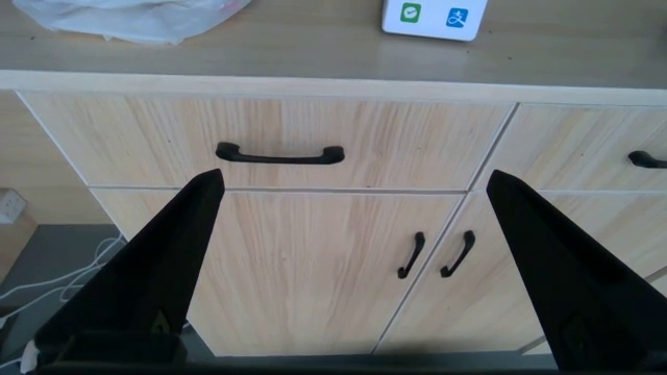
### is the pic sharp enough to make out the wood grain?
Yes, the grain on the fronts is clearly visible.

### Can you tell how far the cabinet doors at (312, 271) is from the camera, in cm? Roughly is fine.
54 centimetres

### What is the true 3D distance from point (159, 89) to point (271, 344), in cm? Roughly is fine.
75 centimetres

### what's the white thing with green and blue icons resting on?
It's resting on the countertop above the drawers.

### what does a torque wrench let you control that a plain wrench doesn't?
how tightly a fastener is turned

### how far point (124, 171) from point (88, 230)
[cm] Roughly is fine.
114 centimetres

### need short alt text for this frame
Wrist camera view of a light wood cabinet with black handles, framed by two dark gripper fingers.

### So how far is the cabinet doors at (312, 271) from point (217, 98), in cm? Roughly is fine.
33 centimetres

